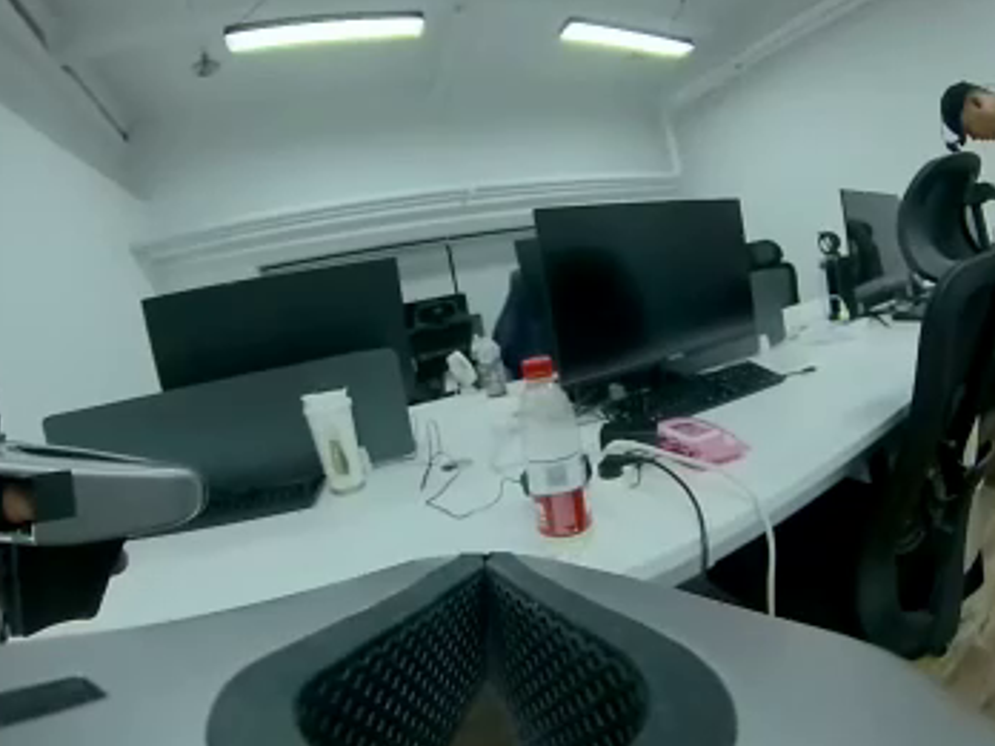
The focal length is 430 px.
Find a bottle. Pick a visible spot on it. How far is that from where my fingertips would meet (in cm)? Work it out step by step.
Where the fingertips would meet: pixel (471, 543), depth ~ 10.7 cm
Bottle: pixel (547, 421), depth ~ 43.1 cm
Forward = object depth - fingertip depth = 43.1 - 10.7 = 32.4 cm
Right of the fingertips ~ 5.7 cm
Down from the fingertips ~ 3.0 cm
Straight-line distance = sqrt(forward**2 + right**2 + down**2) = sqrt(32.4**2 + 5.7**2 + 3.0**2) = 33.0 cm
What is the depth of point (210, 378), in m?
0.88
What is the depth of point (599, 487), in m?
0.61
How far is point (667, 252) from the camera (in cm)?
92.7
